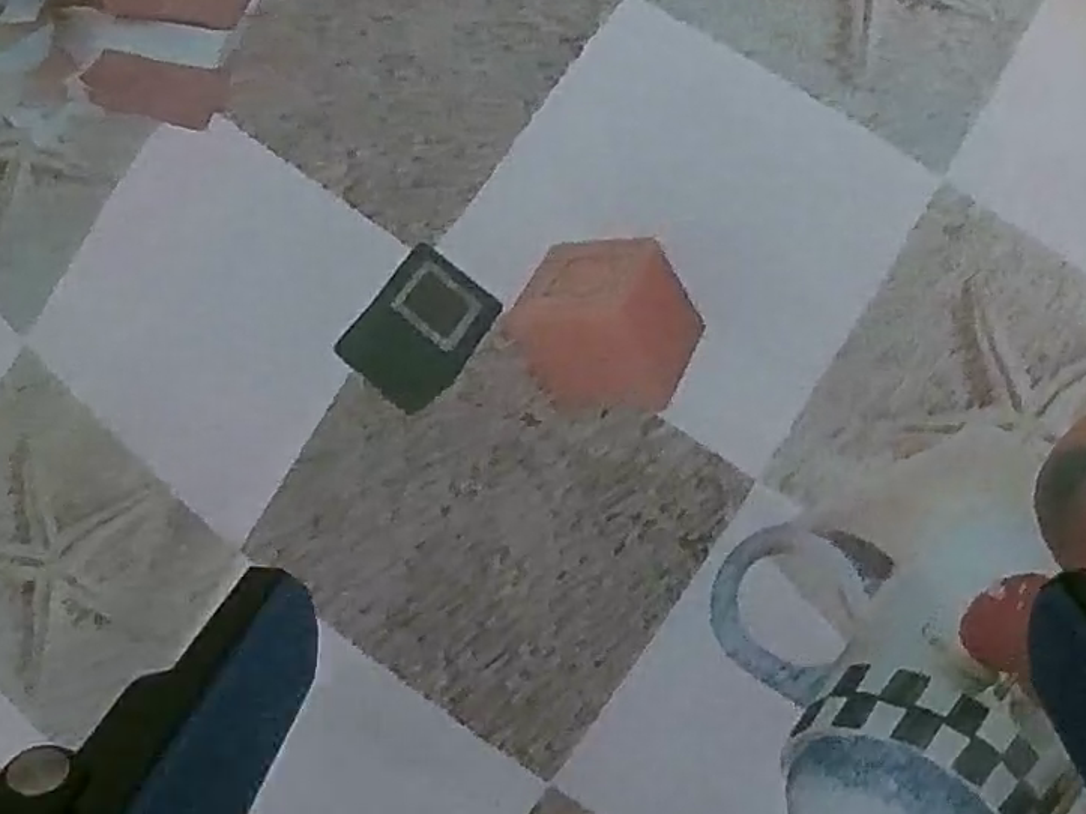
- Looking at this photo, what's the depth of the small black square @ column 418, row 326 in cm? Digits only. (Use NOT_FOUND if it's out of view.)
= 15.5
